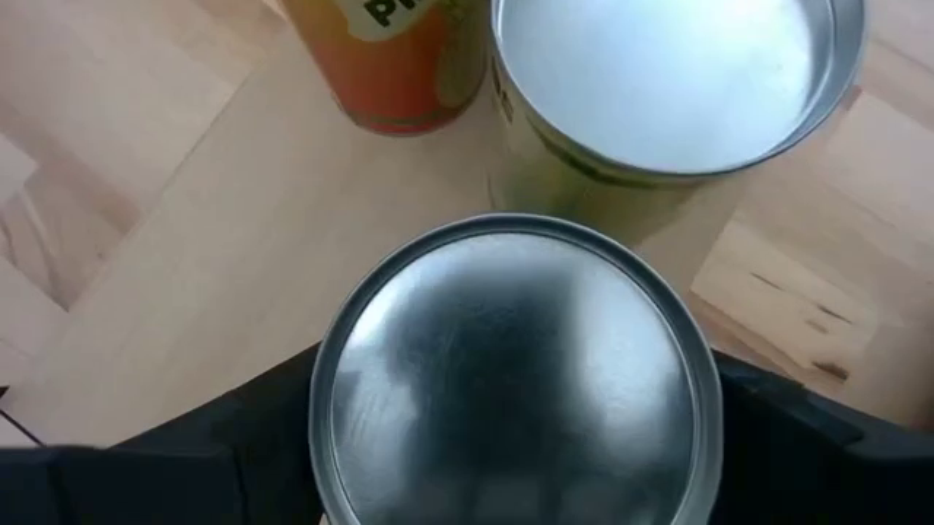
**Question:** Is the can @ (397, 50) at a distance of less than 2 inches from the tips of the gripper fingers?
**Answer:** no

